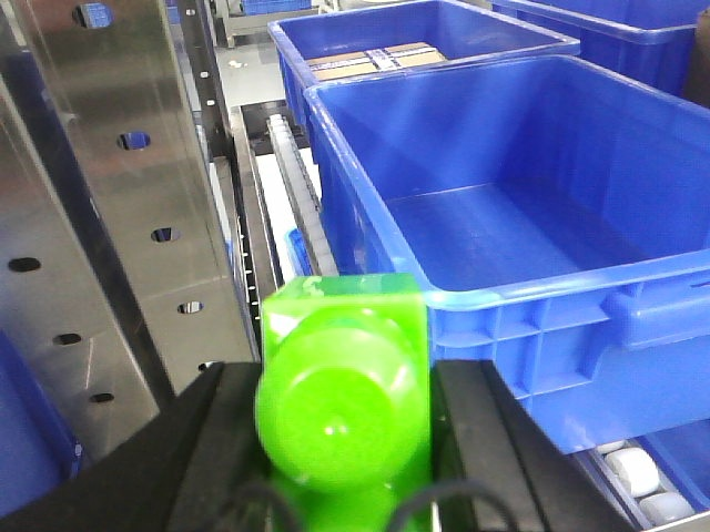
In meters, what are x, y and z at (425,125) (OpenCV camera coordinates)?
(0.103, -0.140, 0.658)

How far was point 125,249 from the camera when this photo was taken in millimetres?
254

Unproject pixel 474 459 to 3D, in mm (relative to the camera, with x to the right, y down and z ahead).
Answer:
(20, 32, 81)

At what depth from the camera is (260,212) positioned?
749mm

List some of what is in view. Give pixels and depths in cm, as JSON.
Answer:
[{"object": "green block", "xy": [345, 331], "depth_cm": 9.1}]

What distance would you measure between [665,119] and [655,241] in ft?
0.397

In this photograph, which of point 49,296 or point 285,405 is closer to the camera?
point 285,405

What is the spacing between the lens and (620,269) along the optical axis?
0.964 feet

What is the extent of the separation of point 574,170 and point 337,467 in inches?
25.88

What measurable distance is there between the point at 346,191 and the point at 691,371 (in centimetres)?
27.0

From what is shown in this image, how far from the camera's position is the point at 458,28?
101.1 centimetres

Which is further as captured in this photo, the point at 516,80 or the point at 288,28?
the point at 288,28

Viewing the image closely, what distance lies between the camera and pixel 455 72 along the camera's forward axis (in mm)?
628

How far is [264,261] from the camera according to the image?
660mm

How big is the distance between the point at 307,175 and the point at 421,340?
72.2cm

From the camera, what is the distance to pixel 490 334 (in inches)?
11.47

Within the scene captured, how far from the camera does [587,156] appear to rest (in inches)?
25.01

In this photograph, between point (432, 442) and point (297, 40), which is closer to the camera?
point (432, 442)
